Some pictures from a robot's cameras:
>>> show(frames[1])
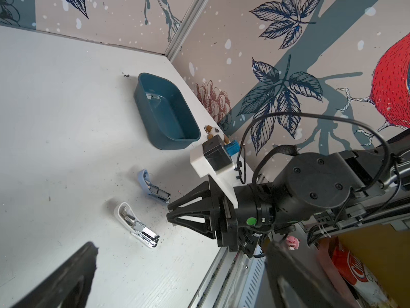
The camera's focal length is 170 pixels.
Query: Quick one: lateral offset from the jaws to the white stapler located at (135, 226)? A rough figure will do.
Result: left by 8 cm
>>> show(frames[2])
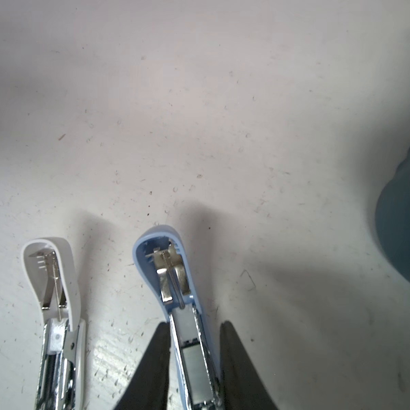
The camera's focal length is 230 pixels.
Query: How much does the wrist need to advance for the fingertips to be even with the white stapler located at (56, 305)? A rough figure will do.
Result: 5 cm
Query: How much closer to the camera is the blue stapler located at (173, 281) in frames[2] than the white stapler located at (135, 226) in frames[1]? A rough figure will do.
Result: 19 cm
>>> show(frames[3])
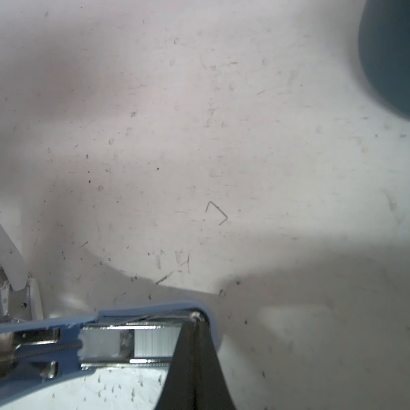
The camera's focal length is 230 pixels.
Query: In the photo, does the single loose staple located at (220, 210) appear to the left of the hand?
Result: nope
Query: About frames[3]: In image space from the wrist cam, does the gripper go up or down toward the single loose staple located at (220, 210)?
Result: up
